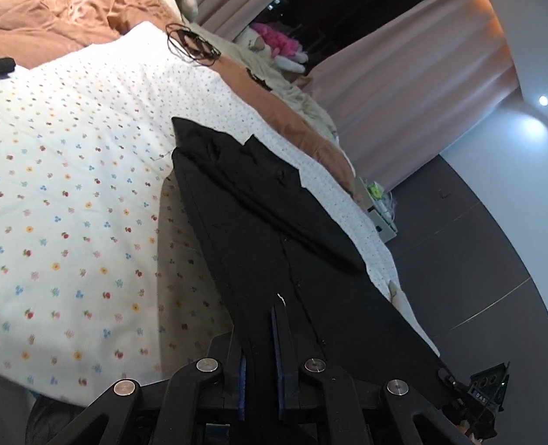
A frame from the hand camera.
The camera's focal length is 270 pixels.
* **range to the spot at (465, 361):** 1.2 m.
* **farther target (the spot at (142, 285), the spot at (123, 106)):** The spot at (123, 106).
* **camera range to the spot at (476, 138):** 1.8 m.
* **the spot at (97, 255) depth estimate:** 0.2 m.
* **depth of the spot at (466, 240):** 1.6 m.
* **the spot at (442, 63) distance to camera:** 1.5 m.
